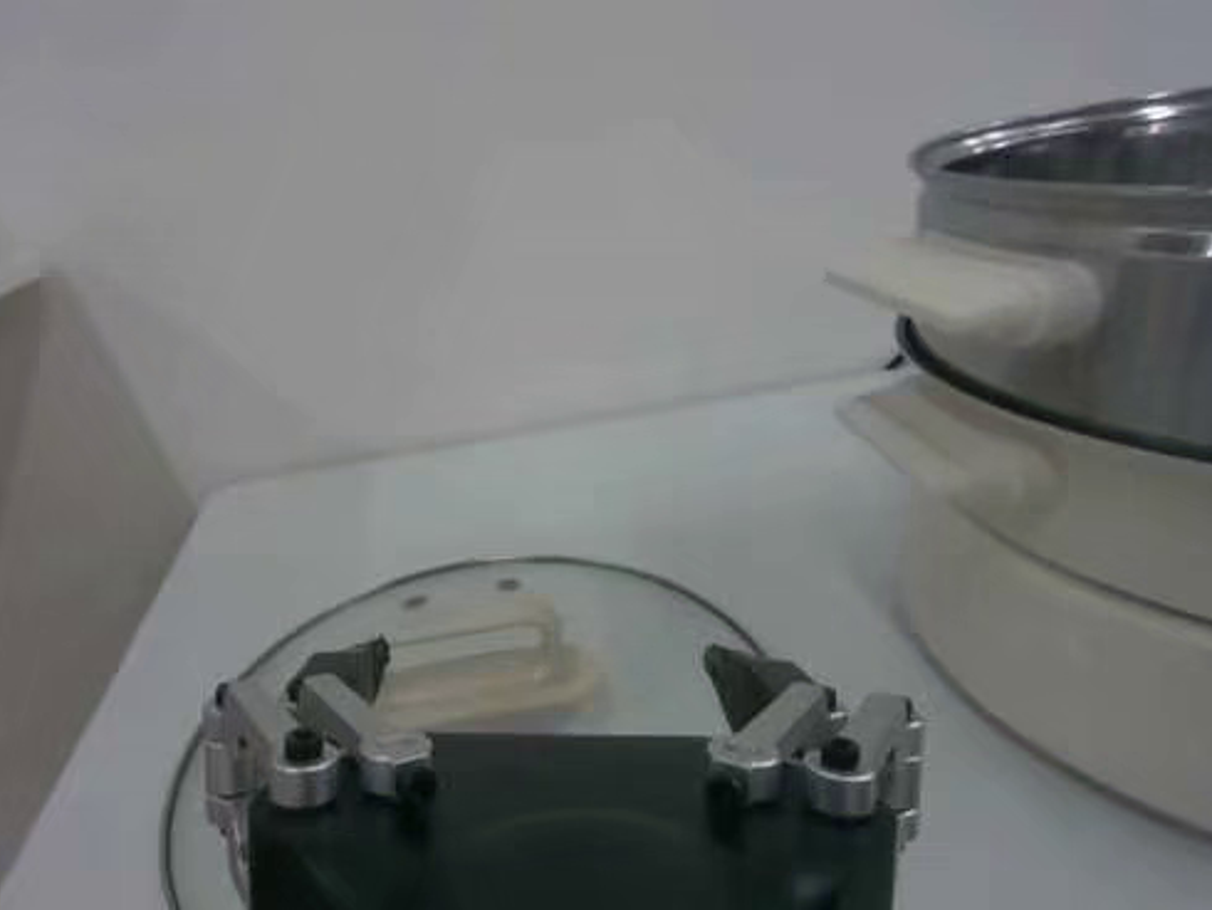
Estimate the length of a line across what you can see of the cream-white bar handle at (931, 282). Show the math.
Actual size: about 8.3 cm
Edges: (841, 264), (1095, 315)
Size in the image = sqrt((1095 - 841)^2 + (315 - 264)^2) = 259 px
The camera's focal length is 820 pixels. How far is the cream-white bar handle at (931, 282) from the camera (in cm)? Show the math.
Distance from the camera = focal length * actual size / size in the image = 820 * 8.3 / 259 = 26.3 cm
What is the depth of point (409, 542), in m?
0.542
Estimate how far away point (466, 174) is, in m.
0.594
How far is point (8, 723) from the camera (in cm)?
76.4
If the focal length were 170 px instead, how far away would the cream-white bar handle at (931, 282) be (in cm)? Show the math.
Distance from the camera = focal length * actual size / size in the image = 170 * 8.3 / 259 = 5.4 cm
